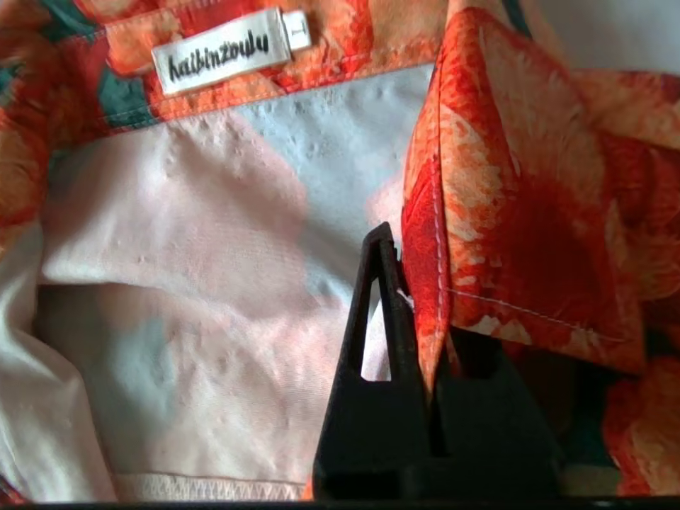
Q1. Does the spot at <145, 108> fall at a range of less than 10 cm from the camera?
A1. no

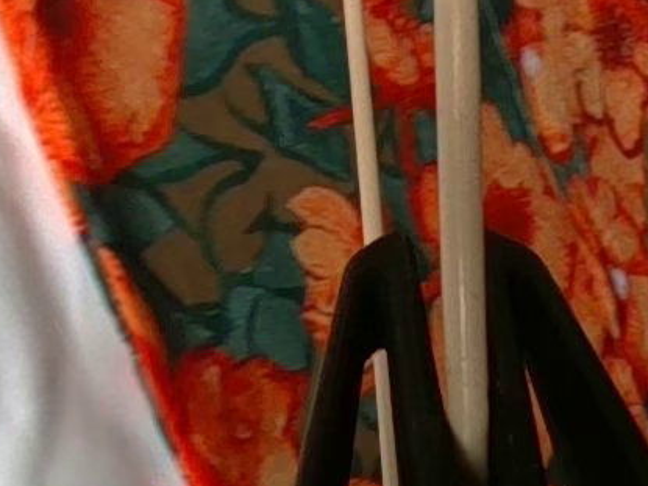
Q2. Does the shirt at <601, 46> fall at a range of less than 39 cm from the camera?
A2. no

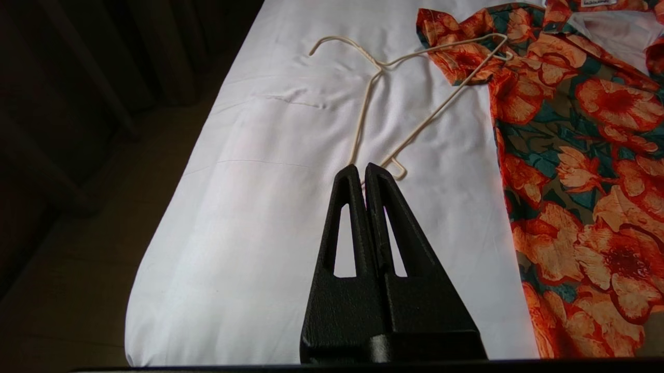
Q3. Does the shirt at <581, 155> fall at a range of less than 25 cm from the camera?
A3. no

